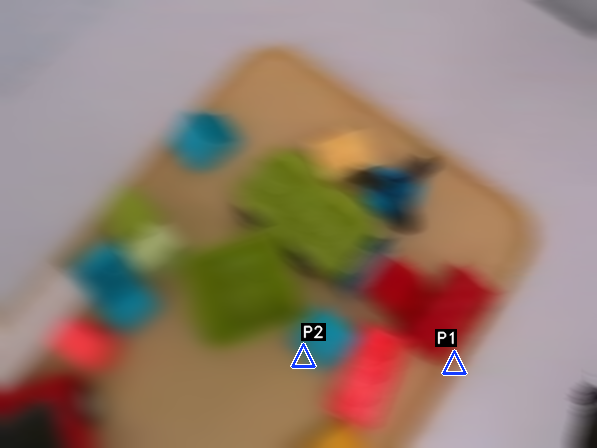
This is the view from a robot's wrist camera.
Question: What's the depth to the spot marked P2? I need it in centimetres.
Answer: Approximately 36.2 cm.

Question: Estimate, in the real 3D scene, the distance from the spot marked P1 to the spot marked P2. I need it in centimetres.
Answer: Just about 10.4 cm.

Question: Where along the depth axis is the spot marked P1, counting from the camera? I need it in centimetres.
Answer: It's about 36.1 cm away.

